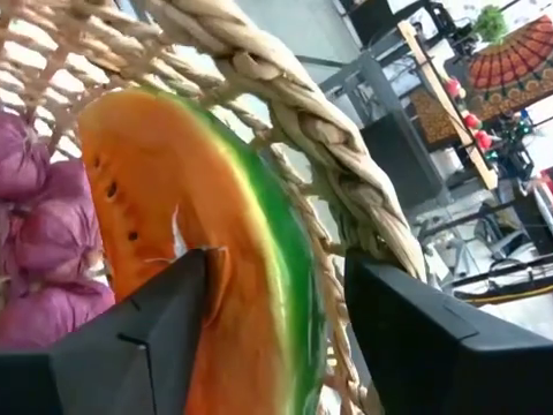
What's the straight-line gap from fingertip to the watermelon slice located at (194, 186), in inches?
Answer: 1.4 in
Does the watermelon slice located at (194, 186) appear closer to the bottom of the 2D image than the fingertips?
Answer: no
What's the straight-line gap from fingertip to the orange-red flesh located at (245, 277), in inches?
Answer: 0.6 in
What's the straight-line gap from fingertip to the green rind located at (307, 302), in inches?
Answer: 0.5 in
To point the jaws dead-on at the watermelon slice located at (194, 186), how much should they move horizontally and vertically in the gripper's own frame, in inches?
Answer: 1.0 in left, 1.0 in up
